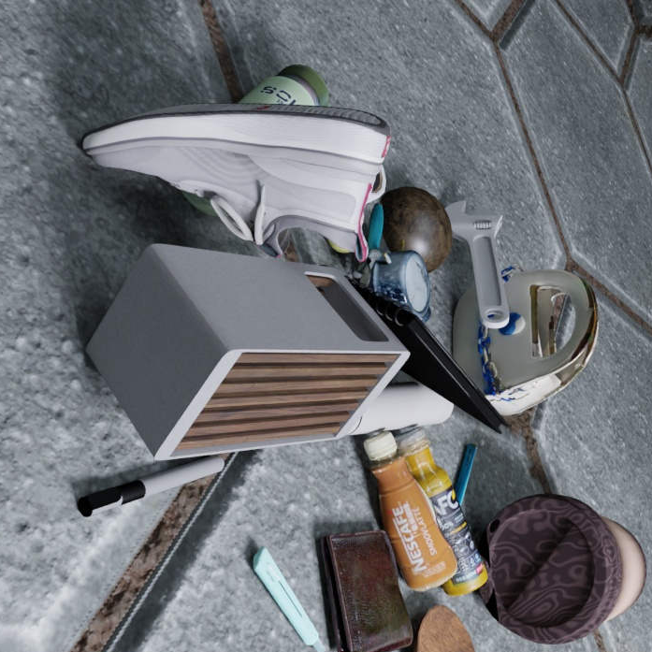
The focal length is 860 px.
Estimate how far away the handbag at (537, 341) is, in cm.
111.2
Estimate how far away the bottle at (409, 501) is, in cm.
91.0
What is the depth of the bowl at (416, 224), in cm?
112.7
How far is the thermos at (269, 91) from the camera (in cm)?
88.9
